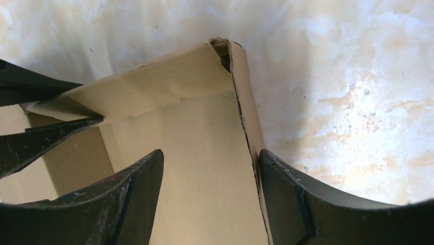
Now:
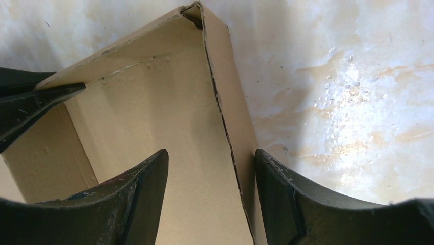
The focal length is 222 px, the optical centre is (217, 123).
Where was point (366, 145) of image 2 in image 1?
[381, 168]
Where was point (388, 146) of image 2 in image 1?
[401, 170]
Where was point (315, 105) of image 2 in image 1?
[334, 131]
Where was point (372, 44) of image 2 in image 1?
[387, 81]
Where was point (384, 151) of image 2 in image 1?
[397, 174]
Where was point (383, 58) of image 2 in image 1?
[396, 93]
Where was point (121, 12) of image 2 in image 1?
[160, 42]
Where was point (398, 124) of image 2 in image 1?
[410, 151]
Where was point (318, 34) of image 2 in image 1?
[338, 70]
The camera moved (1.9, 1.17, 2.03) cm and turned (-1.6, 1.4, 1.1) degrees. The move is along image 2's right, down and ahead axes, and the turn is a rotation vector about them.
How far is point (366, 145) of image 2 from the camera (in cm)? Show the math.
Same point in image 1: (381, 168)
Lens distortion: small
Corrected for the turn = (381, 168) rotated by (1.6, -1.4, -1.1) degrees = (373, 158)
Shift in y = 158 - 145 = 13 px
Pixels from centre = 158 - 123 = 35 px
Depth = (focal length · move down - pixels from centre · move ahead) / shift = (222 · 1.17 - 35 · 2.03) / 13 = (259.74 - 71.05) / 13 = 188.69 / 13 = 14.5 cm
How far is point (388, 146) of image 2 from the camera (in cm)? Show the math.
Same point in image 1: (401, 170)
Lens distortion: small
Corrected for the turn = (401, 170) rotated by (1.6, -1.4, -1.1) degrees = (392, 159)
Shift in y = 159 - 146 = 13 px
Pixels from centre = 159 - 123 = 36 px
Depth = (focal length · move down - pixels from centre · move ahead) / shift = (222 · 1.17 - 36 · 2.03) / 13 = (259.74 - 73.08) / 13 = 186.66 / 13 = 14.4 cm
